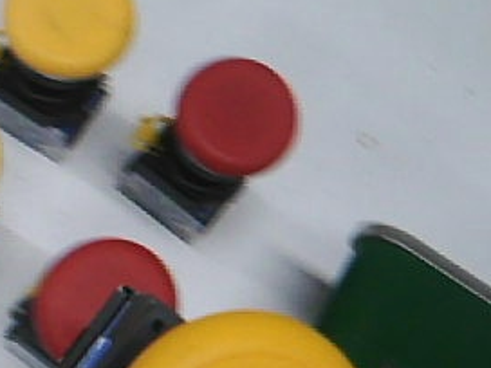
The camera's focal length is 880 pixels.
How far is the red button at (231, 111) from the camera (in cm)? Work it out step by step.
Actual size ~ 3.4 cm
Endpoints: (194, 74), (277, 157)
Size in pixels = sqrt((277 - 194)**2 + (157 - 74)**2) = 117 px
Distance from the camera = focal length * actual size / size in pixels = 880 * 3.4 / 117 = 25.6 cm
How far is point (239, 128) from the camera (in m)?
0.255
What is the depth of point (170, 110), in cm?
33.2
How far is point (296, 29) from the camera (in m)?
0.358
